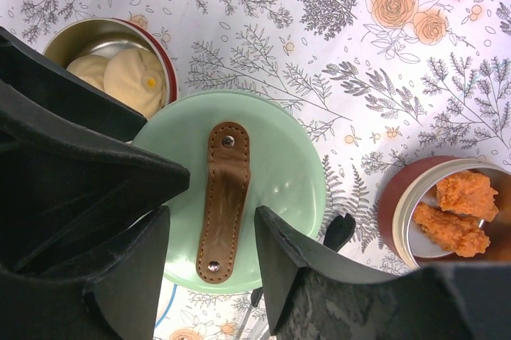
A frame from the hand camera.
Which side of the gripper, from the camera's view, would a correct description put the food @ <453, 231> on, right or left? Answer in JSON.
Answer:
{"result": "right"}
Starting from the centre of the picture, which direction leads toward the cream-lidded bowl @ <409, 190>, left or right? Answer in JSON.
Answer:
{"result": "right"}
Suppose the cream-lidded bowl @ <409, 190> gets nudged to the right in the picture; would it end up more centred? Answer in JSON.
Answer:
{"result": "no"}
